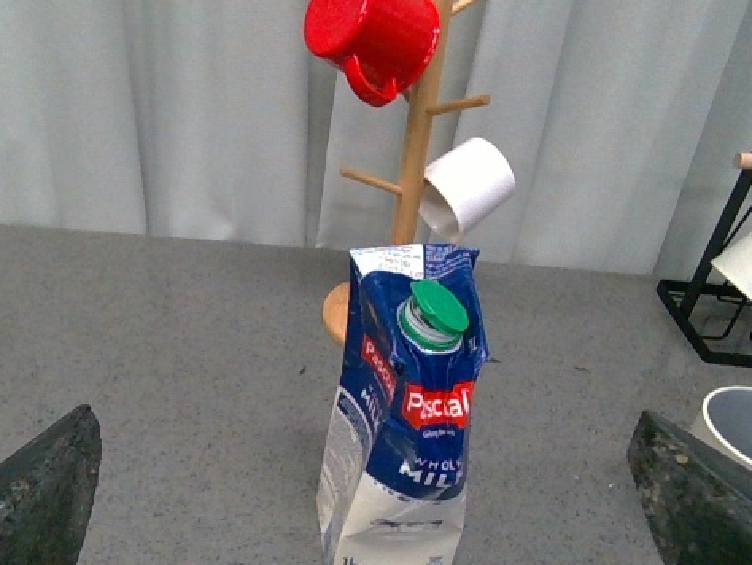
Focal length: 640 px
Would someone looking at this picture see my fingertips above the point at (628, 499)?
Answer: Yes.
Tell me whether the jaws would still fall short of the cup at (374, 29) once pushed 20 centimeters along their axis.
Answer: Yes
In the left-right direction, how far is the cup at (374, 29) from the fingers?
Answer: Estimate: 3.8 centimeters right.
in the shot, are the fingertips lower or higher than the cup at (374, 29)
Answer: The fingertips are lower in the shot.
